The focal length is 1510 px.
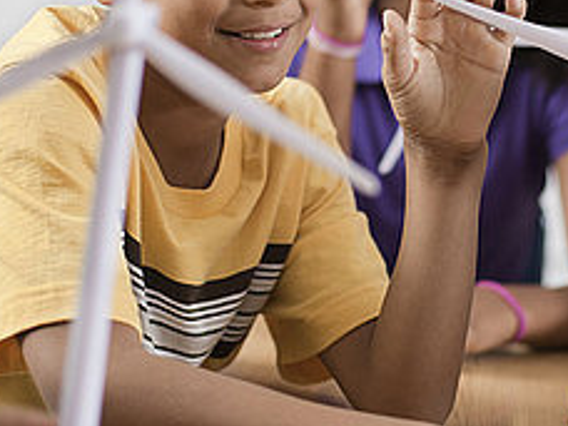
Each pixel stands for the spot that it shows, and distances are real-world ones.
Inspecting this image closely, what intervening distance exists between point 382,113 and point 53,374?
1273mm

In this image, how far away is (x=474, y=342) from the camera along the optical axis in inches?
74.2

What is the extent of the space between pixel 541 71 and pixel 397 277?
0.95 meters

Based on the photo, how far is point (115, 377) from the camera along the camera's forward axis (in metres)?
1.17

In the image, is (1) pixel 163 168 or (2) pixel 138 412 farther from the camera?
(1) pixel 163 168

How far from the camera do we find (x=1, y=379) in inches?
53.6

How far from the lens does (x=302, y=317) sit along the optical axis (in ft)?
5.18

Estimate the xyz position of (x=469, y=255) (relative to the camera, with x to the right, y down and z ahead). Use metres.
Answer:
(0.19, 0.04, 1.51)

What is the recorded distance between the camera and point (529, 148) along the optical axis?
2.38 m

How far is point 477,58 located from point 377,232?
34.4 inches

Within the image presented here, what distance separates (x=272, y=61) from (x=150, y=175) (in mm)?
161

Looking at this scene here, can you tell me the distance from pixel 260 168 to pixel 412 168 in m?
0.17

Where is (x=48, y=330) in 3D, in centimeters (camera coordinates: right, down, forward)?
(-18, 9, 117)

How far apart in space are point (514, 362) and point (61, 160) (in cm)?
83

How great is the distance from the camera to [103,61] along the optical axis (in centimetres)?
142

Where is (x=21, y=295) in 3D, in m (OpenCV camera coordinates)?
(-0.20, 0.06, 1.18)

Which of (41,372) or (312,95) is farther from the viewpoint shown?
(312,95)

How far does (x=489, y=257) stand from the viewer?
235 centimetres

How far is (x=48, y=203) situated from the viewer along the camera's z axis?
1.23m

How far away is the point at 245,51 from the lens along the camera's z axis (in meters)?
1.45

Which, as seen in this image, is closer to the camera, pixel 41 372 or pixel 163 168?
pixel 41 372
